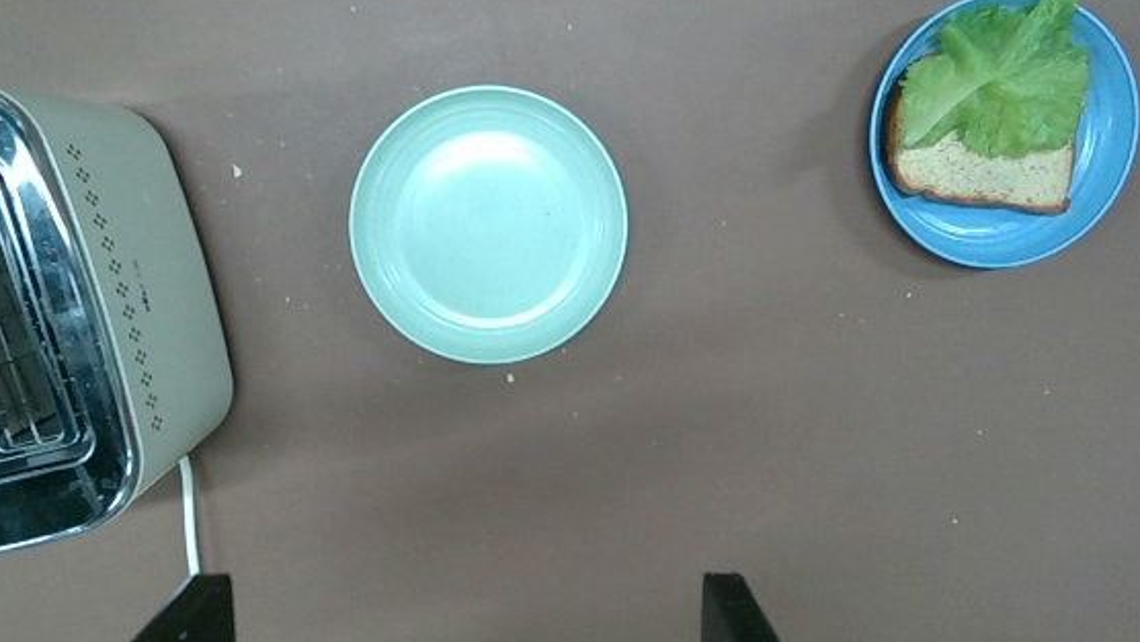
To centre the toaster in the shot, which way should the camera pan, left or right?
left
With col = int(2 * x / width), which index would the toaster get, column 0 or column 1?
column 0
